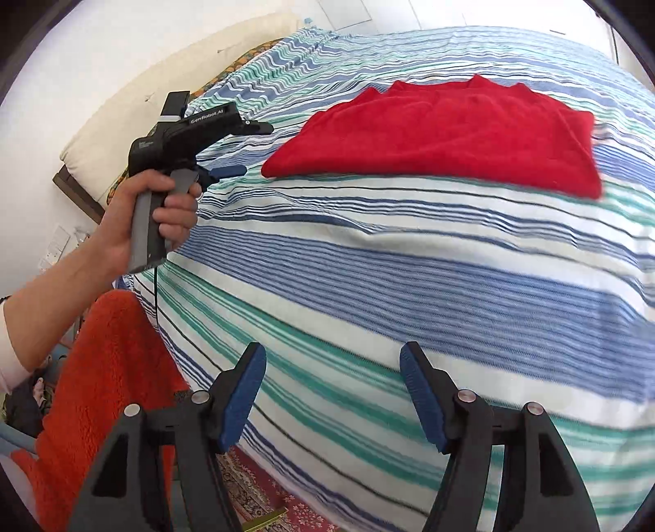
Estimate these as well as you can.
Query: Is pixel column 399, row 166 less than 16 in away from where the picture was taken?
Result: yep
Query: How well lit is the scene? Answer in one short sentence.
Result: The scene is brightly lit, with the upper part looking especially bright.
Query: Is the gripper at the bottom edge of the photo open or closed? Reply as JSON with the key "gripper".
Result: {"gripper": "open"}
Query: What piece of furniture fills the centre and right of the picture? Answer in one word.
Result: Bed
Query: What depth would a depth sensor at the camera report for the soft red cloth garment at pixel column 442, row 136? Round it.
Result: 7 in
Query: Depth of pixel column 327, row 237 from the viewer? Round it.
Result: 7 in
